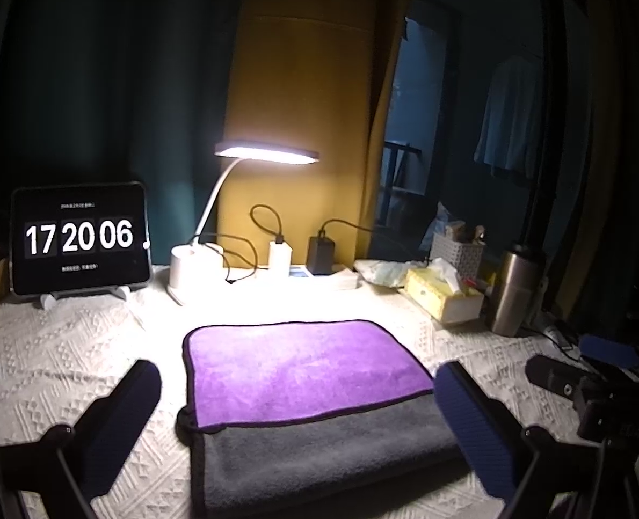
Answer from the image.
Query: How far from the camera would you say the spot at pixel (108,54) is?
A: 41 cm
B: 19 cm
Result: A
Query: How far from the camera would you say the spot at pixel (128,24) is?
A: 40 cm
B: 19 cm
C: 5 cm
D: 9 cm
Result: A
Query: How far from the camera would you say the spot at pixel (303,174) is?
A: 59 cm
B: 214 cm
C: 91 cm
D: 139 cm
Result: A
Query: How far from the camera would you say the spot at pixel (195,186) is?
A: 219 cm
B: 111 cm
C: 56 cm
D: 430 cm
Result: C
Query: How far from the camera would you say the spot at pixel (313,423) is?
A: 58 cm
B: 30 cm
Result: B
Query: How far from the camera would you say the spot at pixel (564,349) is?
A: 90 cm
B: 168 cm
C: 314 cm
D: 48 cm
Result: D
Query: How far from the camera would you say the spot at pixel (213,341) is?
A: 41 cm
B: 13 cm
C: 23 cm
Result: A
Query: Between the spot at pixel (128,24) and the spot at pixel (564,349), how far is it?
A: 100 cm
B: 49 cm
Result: A
